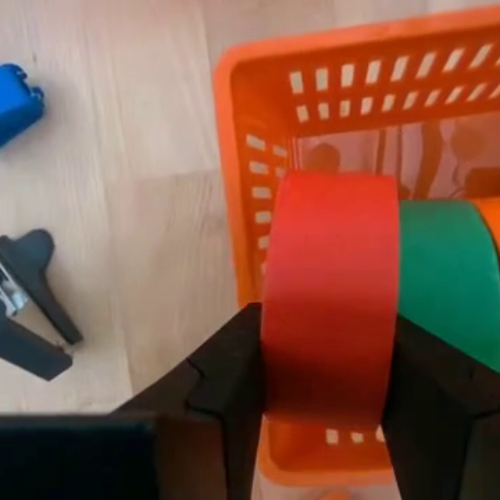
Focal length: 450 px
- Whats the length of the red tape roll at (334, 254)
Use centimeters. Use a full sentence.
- Along its longest axis, the red tape roll at (334, 254) measures 5.0 cm.
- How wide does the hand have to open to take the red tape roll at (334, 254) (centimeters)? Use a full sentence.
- The span of the red tape roll at (334, 254) from edge to edge is 2.4 cm.
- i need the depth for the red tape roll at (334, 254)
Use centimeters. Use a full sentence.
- Measured from the camera, the red tape roll at (334, 254) is 8.2 cm away.
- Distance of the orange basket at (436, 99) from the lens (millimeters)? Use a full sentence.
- The orange basket at (436, 99) sits 141 mm from the camera.
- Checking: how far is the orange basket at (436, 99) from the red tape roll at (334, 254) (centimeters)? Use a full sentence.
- The real-world distance between the orange basket at (436, 99) and the red tape roll at (334, 254) is approximately 8.6 cm.
